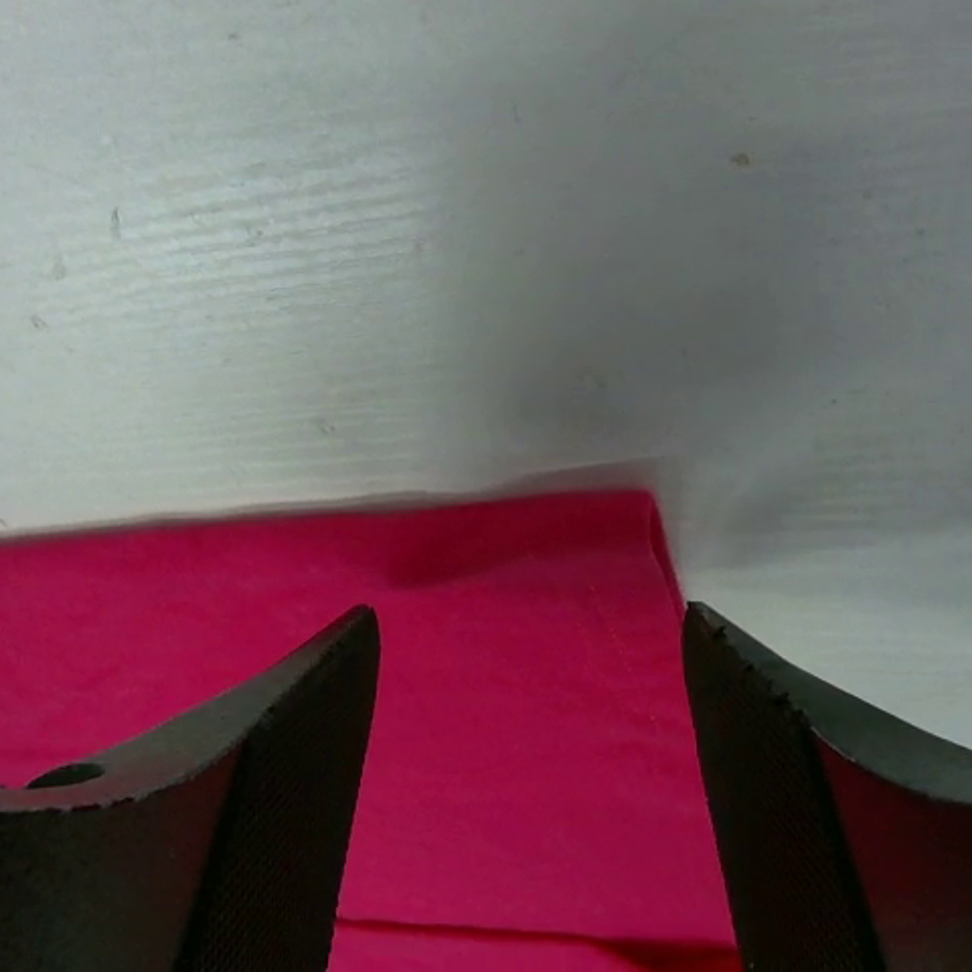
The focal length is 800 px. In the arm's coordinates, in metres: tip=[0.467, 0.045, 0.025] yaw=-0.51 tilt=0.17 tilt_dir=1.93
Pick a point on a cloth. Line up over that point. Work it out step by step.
Cloth: at (533, 808)
Spot straight below the gripper: (539, 546)
Offset right in the picture ≈ -0.001 m
Offset up in the picture ≈ -0.122 m
Picture right, in the arm's axes = (cos(yaw), sin(yaw)) = (cos(-0.51), sin(-0.51)) = (0.873, -0.488)
Picture up, in the arm's axes = (-sin(yaw), cos(yaw)) = (0.488, 0.873)
Move = offset right * picture right + offset up * picture up = -0.001 * (0.873, -0.488) + (-0.122) * (0.488, 0.873) = (-0.060, -0.106) m
Goal = tip + move = (0.467, 0.045) + (-0.060, -0.106) = (0.407, -0.061) m
Distance to move = sqrt((-0.060)^2 + (-0.106)^2) = 0.122 m
Lined up before moving (within 0.02 m)? 0.122 >= 0.02, so no
